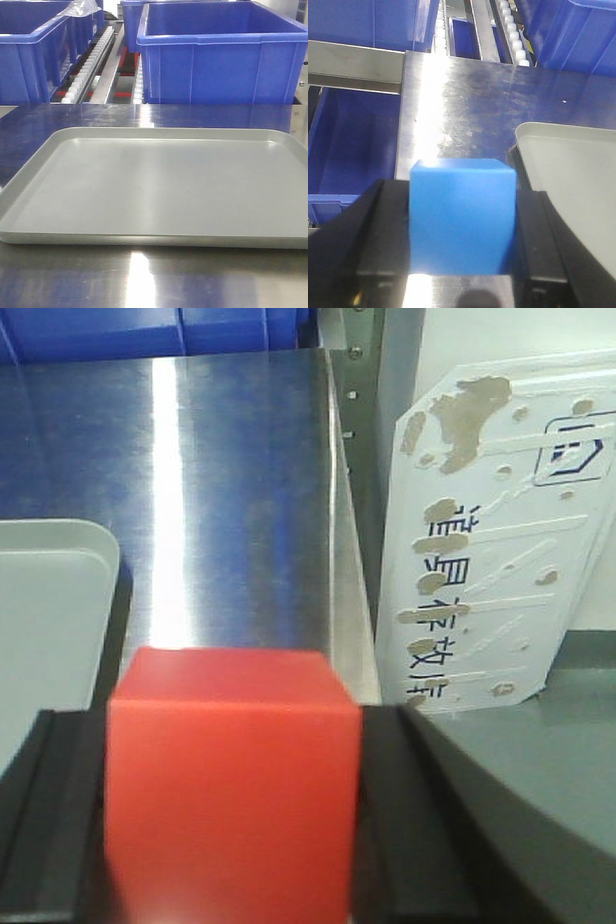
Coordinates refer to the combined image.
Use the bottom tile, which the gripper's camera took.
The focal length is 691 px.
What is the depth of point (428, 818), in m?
0.086
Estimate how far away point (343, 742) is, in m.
0.087
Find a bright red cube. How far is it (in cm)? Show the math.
Position in the image: (233, 765)
Opposite edges: (106, 785), (360, 788)
Size in pixels = √((360 - 106)² + (788 - 785)²) = 254 px
Physical size ≈ 3.3 cm
Depth = focal length · physical size / size in pixels = 691 · 3.3 / 254 = 9.0 cm
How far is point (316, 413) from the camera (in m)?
0.460
